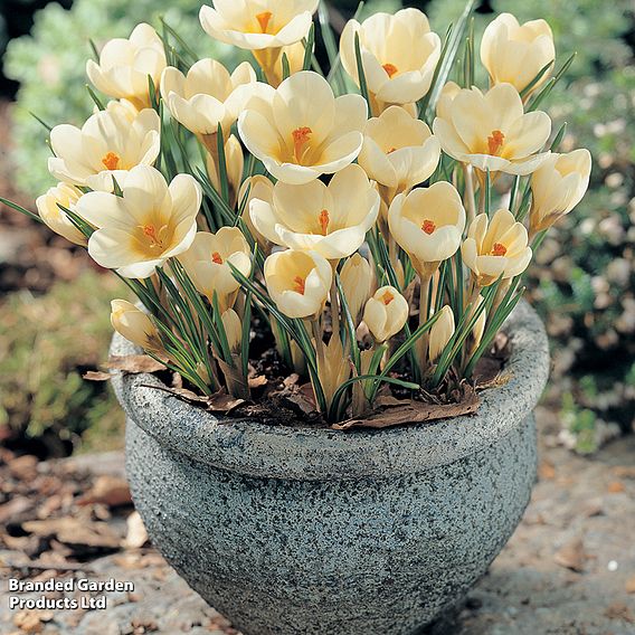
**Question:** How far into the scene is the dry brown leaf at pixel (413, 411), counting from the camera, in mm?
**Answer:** About 616 mm from the camera.

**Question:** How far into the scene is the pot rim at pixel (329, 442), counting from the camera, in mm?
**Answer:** About 604 mm from the camera.

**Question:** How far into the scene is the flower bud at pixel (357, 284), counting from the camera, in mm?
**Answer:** About 604 mm from the camera.

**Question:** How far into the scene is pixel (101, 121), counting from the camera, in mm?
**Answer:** About 613 mm from the camera.

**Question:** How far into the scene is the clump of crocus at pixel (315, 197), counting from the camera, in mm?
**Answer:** About 584 mm from the camera.

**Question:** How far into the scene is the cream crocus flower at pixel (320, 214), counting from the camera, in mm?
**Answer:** About 585 mm from the camera.

